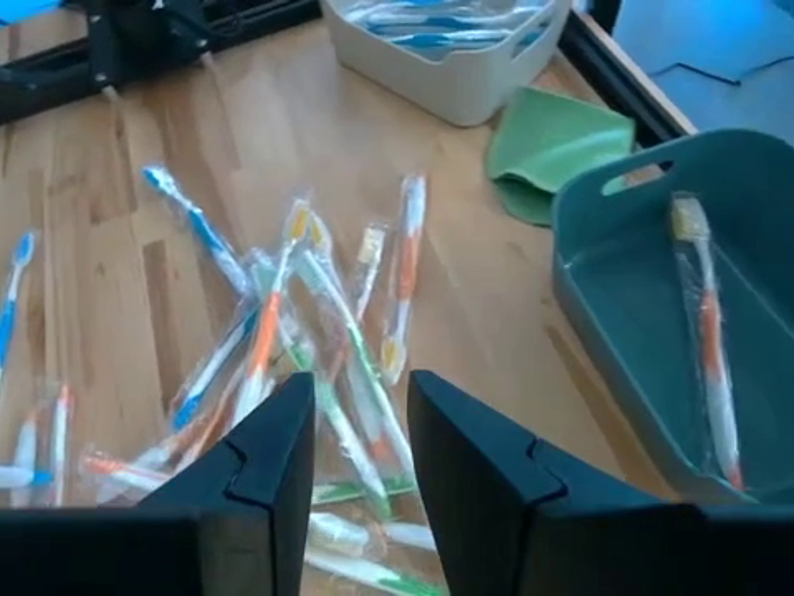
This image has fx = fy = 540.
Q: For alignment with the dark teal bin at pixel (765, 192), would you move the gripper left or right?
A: right
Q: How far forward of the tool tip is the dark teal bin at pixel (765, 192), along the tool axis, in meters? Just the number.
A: 0.226
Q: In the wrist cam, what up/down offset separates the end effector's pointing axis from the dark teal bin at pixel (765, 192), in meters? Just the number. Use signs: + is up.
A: 0.002
